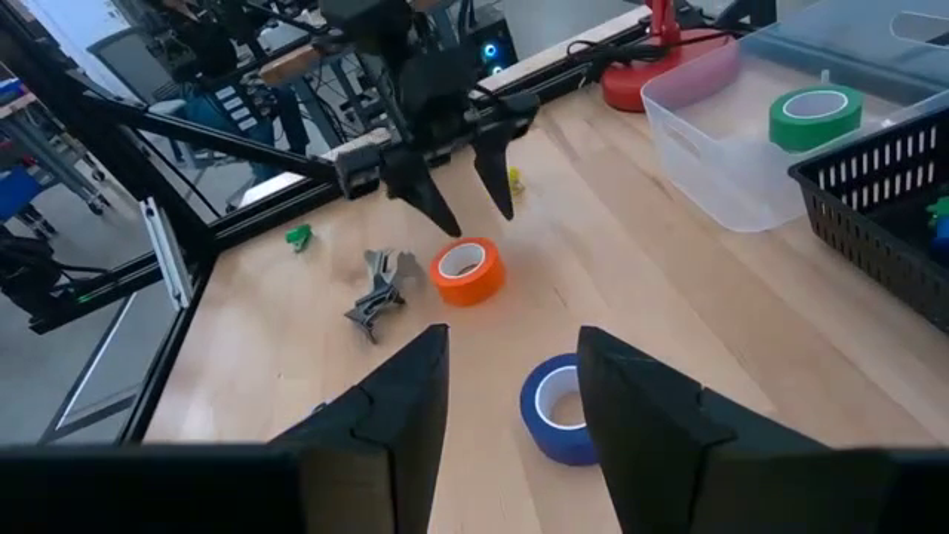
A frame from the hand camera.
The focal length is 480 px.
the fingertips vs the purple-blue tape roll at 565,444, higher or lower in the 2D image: higher
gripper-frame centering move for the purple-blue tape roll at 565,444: 3.9 cm right, 12.8 cm down
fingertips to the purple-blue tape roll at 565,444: 17.7 cm
